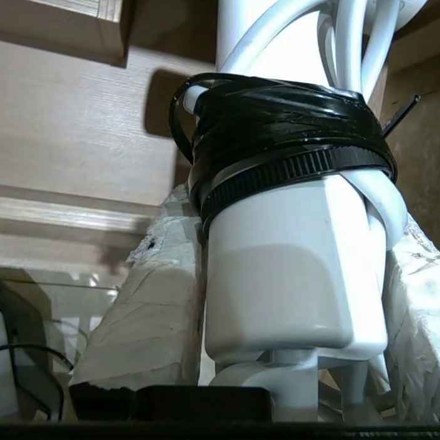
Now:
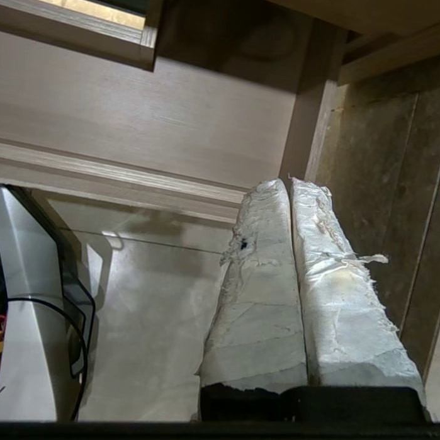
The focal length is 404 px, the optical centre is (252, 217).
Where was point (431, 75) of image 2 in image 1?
out of view
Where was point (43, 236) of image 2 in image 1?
out of view
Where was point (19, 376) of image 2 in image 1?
out of view
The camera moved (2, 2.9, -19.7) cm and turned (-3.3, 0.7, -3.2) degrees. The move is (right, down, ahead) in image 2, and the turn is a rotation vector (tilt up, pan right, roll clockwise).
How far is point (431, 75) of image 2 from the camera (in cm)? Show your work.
Same point in image 1: out of view, so can't triangulate
Estimated depth ≈ 57.3 cm
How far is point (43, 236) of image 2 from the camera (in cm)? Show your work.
Same point in image 1: out of view, so can't triangulate
Estimated depth ≈ 67.7 cm
